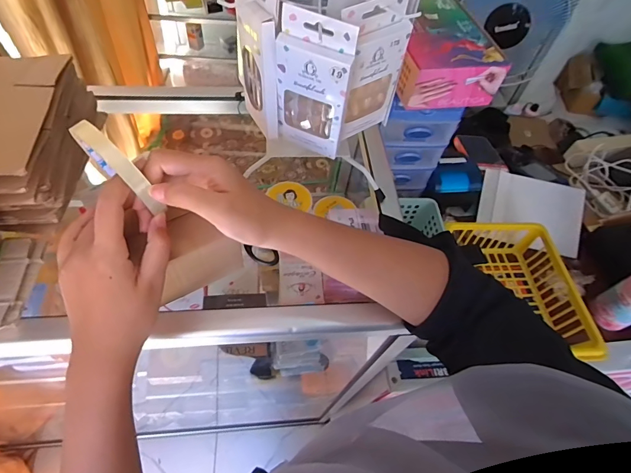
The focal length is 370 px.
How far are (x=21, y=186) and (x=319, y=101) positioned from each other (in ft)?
0.987

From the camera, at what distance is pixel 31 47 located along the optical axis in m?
1.000

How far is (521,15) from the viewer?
3.784 ft

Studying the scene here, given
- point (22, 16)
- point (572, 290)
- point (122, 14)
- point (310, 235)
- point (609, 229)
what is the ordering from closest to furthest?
point (310, 235)
point (572, 290)
point (609, 229)
point (22, 16)
point (122, 14)

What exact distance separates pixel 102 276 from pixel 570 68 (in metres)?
2.625

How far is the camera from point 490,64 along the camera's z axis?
52.9 cm

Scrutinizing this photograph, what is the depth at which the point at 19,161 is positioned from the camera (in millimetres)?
350

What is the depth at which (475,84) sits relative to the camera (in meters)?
0.543

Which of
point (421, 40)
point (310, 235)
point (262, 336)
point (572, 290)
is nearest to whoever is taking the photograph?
point (310, 235)

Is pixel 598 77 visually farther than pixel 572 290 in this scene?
Yes

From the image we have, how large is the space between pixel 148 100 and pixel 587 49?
244.5 centimetres

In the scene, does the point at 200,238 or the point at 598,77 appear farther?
the point at 598,77

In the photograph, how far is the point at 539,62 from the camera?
188.9 cm

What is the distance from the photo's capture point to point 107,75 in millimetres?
1205

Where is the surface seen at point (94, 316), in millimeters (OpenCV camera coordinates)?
(-167, 60, 275)

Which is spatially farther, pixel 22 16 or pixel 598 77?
pixel 598 77

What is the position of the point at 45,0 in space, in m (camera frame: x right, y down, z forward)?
(-0.700, -0.609, 0.938)

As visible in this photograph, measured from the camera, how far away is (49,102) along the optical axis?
1.294ft

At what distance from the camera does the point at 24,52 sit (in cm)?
101.1

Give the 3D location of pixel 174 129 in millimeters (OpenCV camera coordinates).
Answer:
(-747, -564, 1931)

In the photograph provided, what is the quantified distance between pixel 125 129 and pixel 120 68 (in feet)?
0.809

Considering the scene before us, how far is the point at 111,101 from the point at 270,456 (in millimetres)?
1145

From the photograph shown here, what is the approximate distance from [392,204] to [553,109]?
7.717 ft
